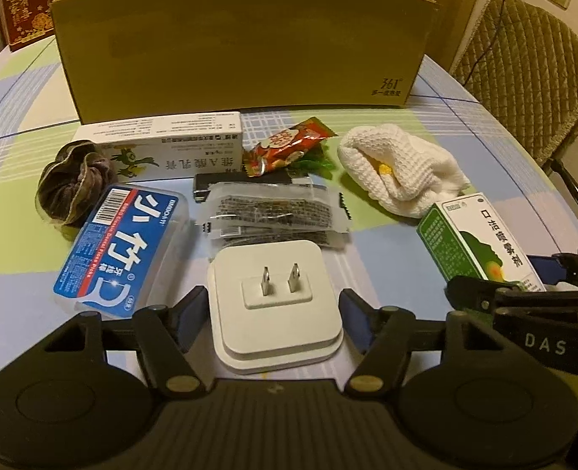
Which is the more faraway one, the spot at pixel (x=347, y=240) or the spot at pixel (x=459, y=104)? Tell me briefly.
The spot at pixel (x=459, y=104) is further away.
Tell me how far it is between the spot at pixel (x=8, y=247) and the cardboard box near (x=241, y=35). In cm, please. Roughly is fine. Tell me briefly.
Straight line: 24 centimeters.
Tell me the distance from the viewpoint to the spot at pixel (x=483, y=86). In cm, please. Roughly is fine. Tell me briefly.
Its depth is about 71 centimeters.
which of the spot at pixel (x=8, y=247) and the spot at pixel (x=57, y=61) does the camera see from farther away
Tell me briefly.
The spot at pixel (x=57, y=61), it's more distant.
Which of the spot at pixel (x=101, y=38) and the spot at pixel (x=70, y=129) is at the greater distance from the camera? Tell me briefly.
The farther one is the spot at pixel (x=70, y=129).
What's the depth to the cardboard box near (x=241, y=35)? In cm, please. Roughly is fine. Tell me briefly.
Close to 21 centimeters.
